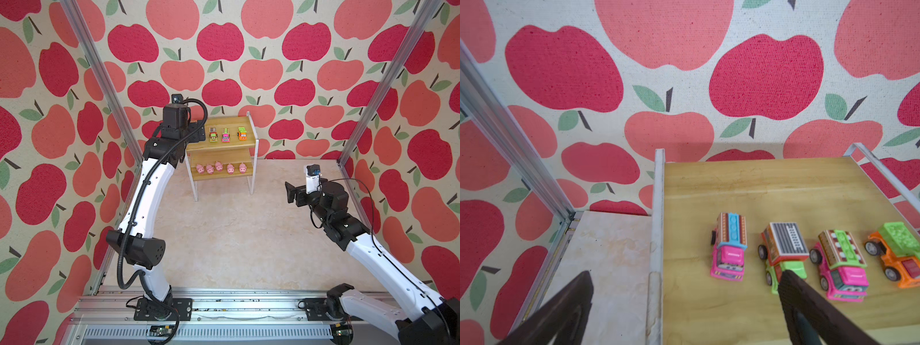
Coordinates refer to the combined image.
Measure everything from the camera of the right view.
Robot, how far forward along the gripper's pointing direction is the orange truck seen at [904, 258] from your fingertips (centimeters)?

5.8 centimeters

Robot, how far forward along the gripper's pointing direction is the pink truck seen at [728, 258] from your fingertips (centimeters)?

5.3 centimeters

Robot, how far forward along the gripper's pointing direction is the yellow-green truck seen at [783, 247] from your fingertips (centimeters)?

5.6 centimeters

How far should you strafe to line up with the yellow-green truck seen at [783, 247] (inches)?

Right 3.3 inches

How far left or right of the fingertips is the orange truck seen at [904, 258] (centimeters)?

Right 19.8 centimeters

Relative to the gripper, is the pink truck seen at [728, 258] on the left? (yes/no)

No

